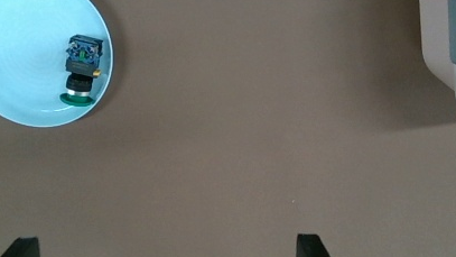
the light blue plate at (5, 63) offset from gripper (L/R) (millimetres; positive means left) = +224
Up/down to aim the gripper at the light blue plate at (5, 63) (camera frame) = up
sensor-to-light blue plate at (5, 63) distance (millimetres) = 522
